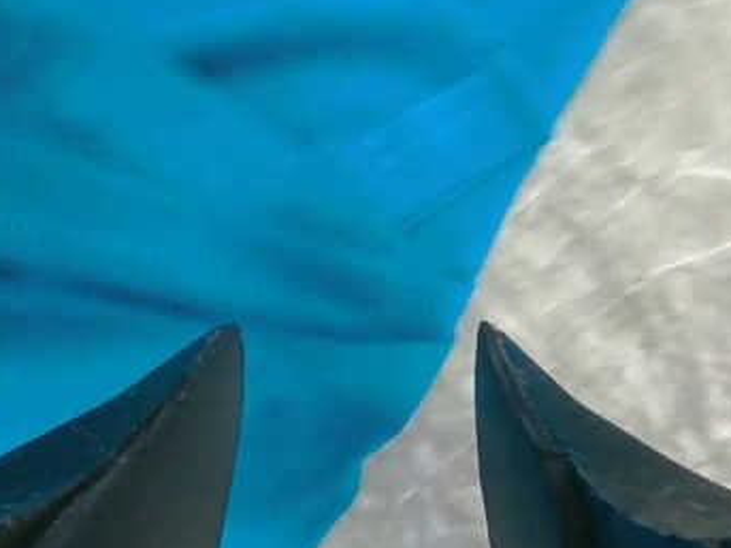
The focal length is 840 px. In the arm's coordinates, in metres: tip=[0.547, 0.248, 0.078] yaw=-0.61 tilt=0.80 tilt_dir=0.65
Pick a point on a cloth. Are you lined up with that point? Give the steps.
Cloth: pixel (105, 45)
Going straight down, the gripper lands at: (308, 303)
Error right in the image ≈ -0.041 m
Error up in the image ≈ 0.055 m
Image right, in the arm's axes = (cos(yaw), sin(yaw)) = (cos(-0.61), sin(-0.61)) = (0.820, -0.573)
Image up, in the arm's axes = (-sin(yaw), cos(yaw)) = (0.573, 0.820)
Move = error right × image right + error up × image up = -0.041 × (0.820, -0.573) + 0.055 × (0.573, 0.820) = (-0.002, 0.069) m
New position = tip + move = (0.547, 0.248) + (-0.002, 0.069) = (0.545, 0.317) m
Length of the move = √((-0.002)² + 0.069²) = 0.069 m
Lined up (within 0.02 m)? 0.069 ≥ 0.02, so no
